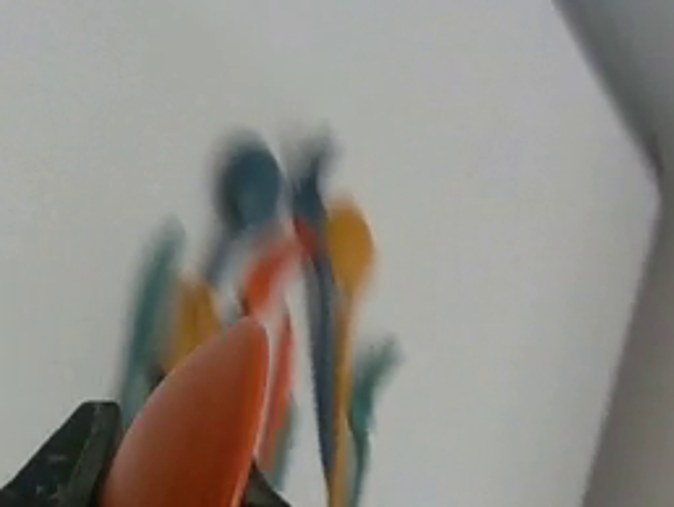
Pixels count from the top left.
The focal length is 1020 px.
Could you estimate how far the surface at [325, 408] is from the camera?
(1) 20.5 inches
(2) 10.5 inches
1
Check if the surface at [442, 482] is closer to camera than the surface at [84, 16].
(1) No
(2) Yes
1
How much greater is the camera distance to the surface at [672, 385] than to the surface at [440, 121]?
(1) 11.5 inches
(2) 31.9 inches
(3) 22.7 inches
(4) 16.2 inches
1
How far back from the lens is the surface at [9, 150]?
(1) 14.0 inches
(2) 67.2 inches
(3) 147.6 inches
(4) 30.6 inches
1
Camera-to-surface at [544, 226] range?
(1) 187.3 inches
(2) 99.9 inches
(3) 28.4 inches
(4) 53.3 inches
3
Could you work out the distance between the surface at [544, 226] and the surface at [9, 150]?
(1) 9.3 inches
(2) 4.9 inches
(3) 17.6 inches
3
